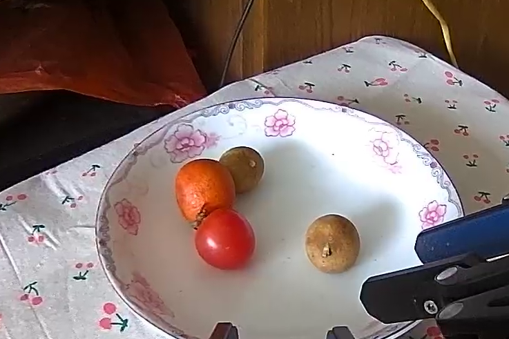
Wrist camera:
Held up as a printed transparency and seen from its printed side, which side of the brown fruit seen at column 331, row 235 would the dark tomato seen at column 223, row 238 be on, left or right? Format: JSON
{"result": "left"}

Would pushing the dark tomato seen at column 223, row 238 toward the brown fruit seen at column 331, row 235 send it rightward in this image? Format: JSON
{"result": "yes"}

